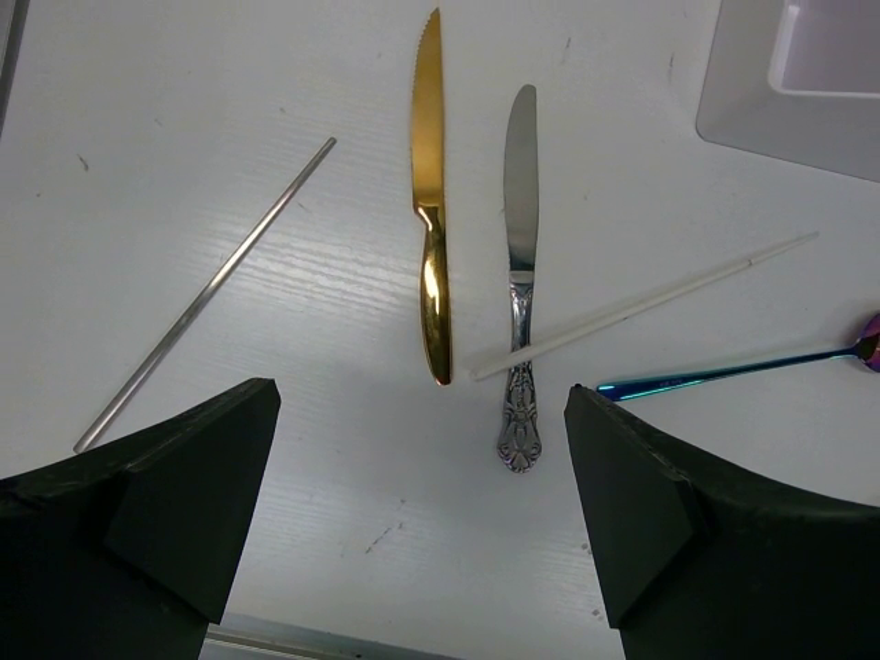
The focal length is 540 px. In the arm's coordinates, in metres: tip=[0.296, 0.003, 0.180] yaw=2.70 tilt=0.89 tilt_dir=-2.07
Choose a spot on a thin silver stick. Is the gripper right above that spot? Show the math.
Thin silver stick: pixel (206, 297)
Where the gripper would land: (411, 364)
Gap right in the image ≈ -0.119 m
Gap up in the image ≈ 0.039 m
Image right, in the arm's axes = (cos(yaw), sin(yaw)) = (cos(2.70), sin(2.70)) = (-0.904, 0.427)
Image up, in the arm's axes = (-sin(yaw), cos(yaw)) = (-0.427, -0.904)
Move = gap right * image right + gap up * image up = -0.119 * (-0.904, 0.427) + 0.039 * (-0.427, -0.904) = (0.091, -0.086) m
Target = tip + move = (0.296, 0.003) + (0.091, -0.086) = (0.387, -0.083) m
Length of the move = sqrt(0.091^2 + (-0.086)^2) = 0.125 m
Lined up (within 0.02 m)? 0.125 >= 0.02, so no
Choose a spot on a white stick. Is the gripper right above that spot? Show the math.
White stick: pixel (640, 303)
Where the gripper would land: (411, 364)
Gap right in the image ≈ 0.137 m
Gap up in the image ≈ 0.037 m
Image right, in the arm's axes = (cos(yaw), sin(yaw)) = (cos(2.70), sin(2.70)) = (-0.904, 0.427)
Image up, in the arm's axes = (-sin(yaw), cos(yaw)) = (-0.427, -0.904)
Move = gap right * image right + gap up * image up = 0.137 * (-0.904, 0.427) + 0.037 * (-0.427, -0.904) = (-0.140, 0.025) m
Target = tip + move = (0.296, 0.003) + (-0.140, 0.025) = (0.156, 0.028) m
Length of the move = sqrt((-0.140)^2 + 0.025^2) = 0.142 m
Lined up (within 0.02 m)? 0.142 >= 0.02, so no
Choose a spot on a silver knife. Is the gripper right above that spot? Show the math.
Silver knife: pixel (517, 261)
Where the gripper would land: (411, 364)
Gap right in the image ≈ 0.063 m
Gap up in the image ≈ 0.062 m
Image right, in the arm's axes = (cos(yaw), sin(yaw)) = (cos(2.70), sin(2.70)) = (-0.904, 0.427)
Image up, in the arm's axes = (-sin(yaw), cos(yaw)) = (-0.427, -0.904)
Move = gap right * image right + gap up * image up = 0.063 * (-0.904, 0.427) + 0.062 * (-0.427, -0.904) = (-0.083, -0.029) m
Target = tip + move = (0.296, 0.003) + (-0.083, -0.029) = (0.213, -0.026) m
Length of the move = sqrt((-0.083)^2 + (-0.029)^2) = 0.088 m
Lined up (within 0.02 m)? 0.088 >= 0.02, so no
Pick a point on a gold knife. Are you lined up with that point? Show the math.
Gold knife: pixel (432, 234)
Where the gripper would land: (411, 364)
Gap right in the image ≈ 0.012 m
Gap up in the image ≈ 0.076 m
Image right, in the arm's axes = (cos(yaw), sin(yaw)) = (cos(2.70), sin(2.70)) = (-0.904, 0.427)
Image up, in the arm's axes = (-sin(yaw), cos(yaw)) = (-0.427, -0.904)
Move = gap right * image right + gap up * image up = 0.012 * (-0.904, 0.427) + 0.076 * (-0.427, -0.904) = (-0.043, -0.064) m
Target = tip + move = (0.296, 0.003) + (-0.043, -0.064) = (0.253, -0.061) m
Length of the move = sqrt((-0.043)^2 + (-0.064)^2) = 0.077 m
Lined up (within 0.02 m)? 0.077 >= 0.02, so no
